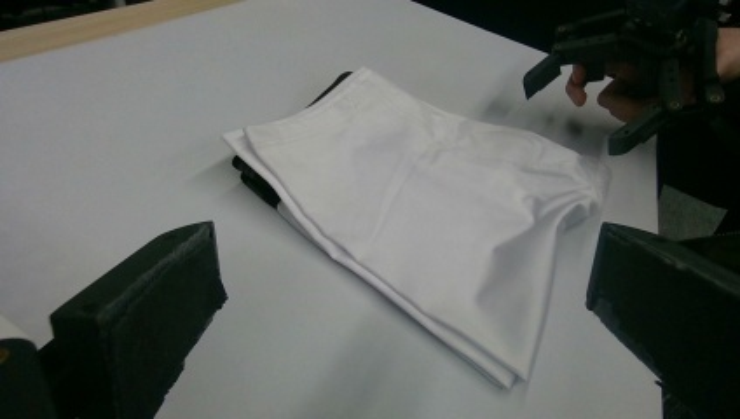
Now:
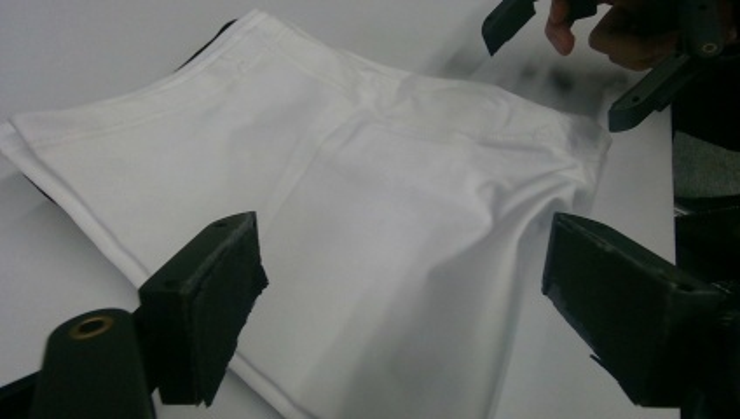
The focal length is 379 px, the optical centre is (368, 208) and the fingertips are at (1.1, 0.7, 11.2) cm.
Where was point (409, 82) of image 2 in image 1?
[465, 125]
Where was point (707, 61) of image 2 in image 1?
[674, 114]
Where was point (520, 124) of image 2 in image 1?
[550, 159]
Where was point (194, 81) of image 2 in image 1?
[327, 113]
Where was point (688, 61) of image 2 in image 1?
[661, 112]
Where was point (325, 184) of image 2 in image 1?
[421, 188]
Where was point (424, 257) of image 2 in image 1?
[490, 239]
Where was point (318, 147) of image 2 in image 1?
[414, 164]
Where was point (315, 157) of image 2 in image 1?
[412, 171]
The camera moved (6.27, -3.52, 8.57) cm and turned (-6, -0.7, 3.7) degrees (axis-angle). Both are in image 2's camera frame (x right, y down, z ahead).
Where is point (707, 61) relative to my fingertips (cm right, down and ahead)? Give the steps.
In image 1: (674, 114)
Lens distortion: small, but the shift is too small to rely on once the turn is undone
Estimated depth ≈ 17.9 cm
Right of the camera ≈ 16.2 cm
Down from the camera ≈ -7.0 cm
Offset = (right, down, depth) - fingertips = (16.2, -7.0, 17.9) - (1.1, 0.7, 11.2) = (15.1, -7.7, 6.7) cm
Would the fingertips close on that exact spot? no
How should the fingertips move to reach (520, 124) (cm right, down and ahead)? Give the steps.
In image 1: (550, 159)
Lens distortion: small
With the camera's turn undone = (550, 159) rotated by (6, 0.7, -3.7) degrees = (555, 105)
Parallax in x = 555 - 520 = 35 px
Pixels from centre = 555 - 368 = 187 px
Depth = (focal length * move right - pixels from centre * move ahead) / parallax = (379 * 6.27 - 187 * 8.57) / 35 = (2376.33 - 1602.59) / 35 = 773.74 / 35 = 22.1 cm
Right of the camera = (x - centre x) * depth / focal length = (520 - 368) * 22.1 / 379 = 8.9 cm
Down from the camera = (y - centre y) * depth / focal length = (124 - 208) * 22.1 / 379 = -4.9 cm
Offset = (right, down, depth) - fingertips = (8.9, -4.9, 22.1) - (1.1, 0.7, 11.2) = (7.8, -5.6, 10.9) cm
Would the fingertips close on that exact spot? no
